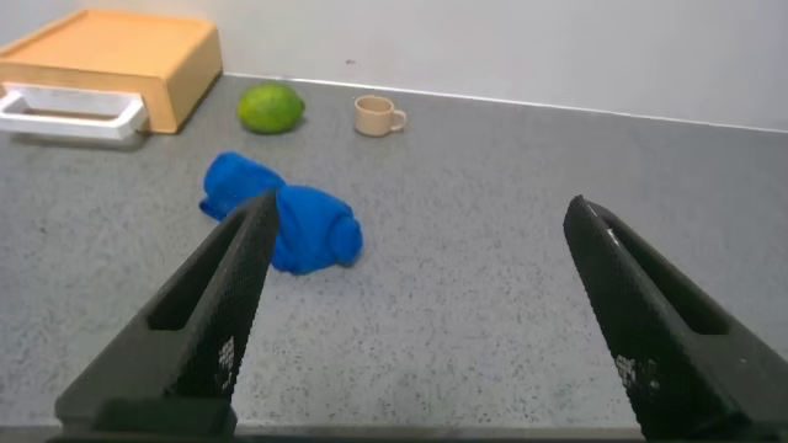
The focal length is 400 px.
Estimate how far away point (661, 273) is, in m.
0.087
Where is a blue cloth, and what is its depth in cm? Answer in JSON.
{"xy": [318, 234], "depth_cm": 35.0}
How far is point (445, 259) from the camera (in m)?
0.401
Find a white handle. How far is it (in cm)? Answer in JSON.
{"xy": [40, 97], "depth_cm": 46.2}
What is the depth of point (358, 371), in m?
0.303
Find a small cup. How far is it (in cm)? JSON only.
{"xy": [376, 111], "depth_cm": 57.4}
